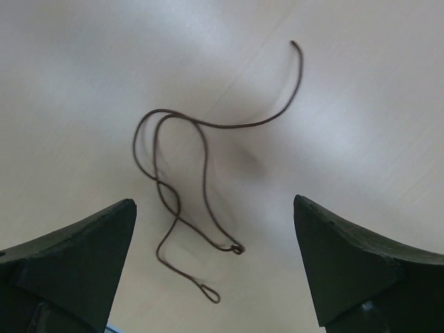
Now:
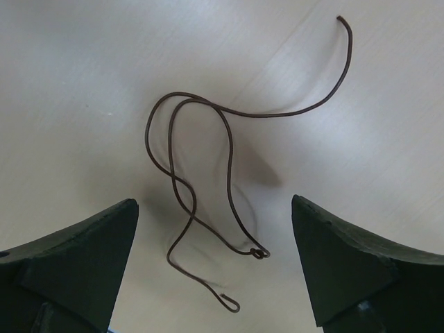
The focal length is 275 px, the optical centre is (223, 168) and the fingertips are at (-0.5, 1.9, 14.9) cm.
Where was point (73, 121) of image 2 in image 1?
[74, 135]
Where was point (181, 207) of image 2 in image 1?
[166, 209]
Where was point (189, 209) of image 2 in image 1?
[174, 210]
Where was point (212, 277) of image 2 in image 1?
[199, 273]
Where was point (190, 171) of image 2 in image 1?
[174, 176]
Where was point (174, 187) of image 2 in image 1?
[159, 191]
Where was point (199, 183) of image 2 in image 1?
[183, 187]
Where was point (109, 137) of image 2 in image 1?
[103, 148]
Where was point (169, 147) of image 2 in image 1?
[154, 156]
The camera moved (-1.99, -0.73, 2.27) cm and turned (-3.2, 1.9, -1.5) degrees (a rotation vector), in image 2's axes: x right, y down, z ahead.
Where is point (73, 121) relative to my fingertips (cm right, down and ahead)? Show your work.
In image 1: (74, 135)
Lens distortion: small, but the parallax is too slight for a reliable depth
Depth ~ 14.3 cm
Right of the camera = (x - centre x) * depth / focal length = (73 - 223) * 14.3 / 275 = -7.8 cm
Down from the camera = (y - centre y) * depth / focal length = (121 - 168) * 14.3 / 275 = -2.4 cm
From the fingertips = (right, down, depth) - fingertips = (-7.8, -2.4, 14.3) - (-0.5, 1.9, 14.9) = (-7.3, -4.3, -0.6) cm
Between the fingers? no
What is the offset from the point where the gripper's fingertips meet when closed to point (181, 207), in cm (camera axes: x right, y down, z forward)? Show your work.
In image 1: (166, 209)
Lens distortion: small
Corrected for the turn = (166, 209) rotated by (3.2, -1.9, 1.5) degrees = (156, 192)
Disparity in x = 156 - 181 = -25 px
Pixels from centre = 156 - 223 = -67 px
Depth = (focal length * move right - pixels from centre * move ahead) / disparity = (275 * (-1.99) - (-67) * 2.27) / (-25) = (-547.25 - (-152.09)) / (-25) = -395.16 / (-25) = 15.8 cm
Right of the camera = (x - centre x) * depth / focal length = (181 - 223) * 15.8 / 275 = -2.4 cm
Down from the camera = (y - centre y) * depth / focal length = (207 - 168) * 15.8 / 275 = 2.2 cm
From the fingertips = (right, down, depth) - fingertips = (-2.4, 2.2, 15.8) - (-0.5, 1.9, 14.9) = (-1.9, 0.3, 0.9) cm
Between the fingers? yes
